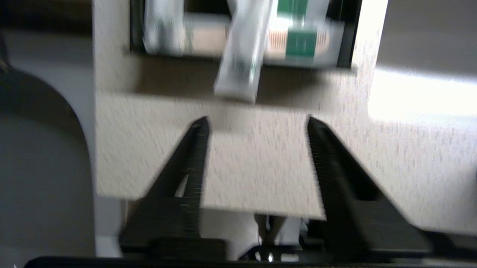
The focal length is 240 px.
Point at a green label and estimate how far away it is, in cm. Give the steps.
Position in the image: (300, 39)
Edges: (286, 42), (315, 44)
Span in pixels = √((315 - 286)² + (44 - 42)²) = 29 px
Real span ≈ 2.9 cm
Depth = focal length · real span / span in pixels = 240 · 2.9 / 29 = 24.0 cm
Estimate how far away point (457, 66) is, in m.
0.26
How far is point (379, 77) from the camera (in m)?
0.27
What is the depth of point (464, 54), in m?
0.26
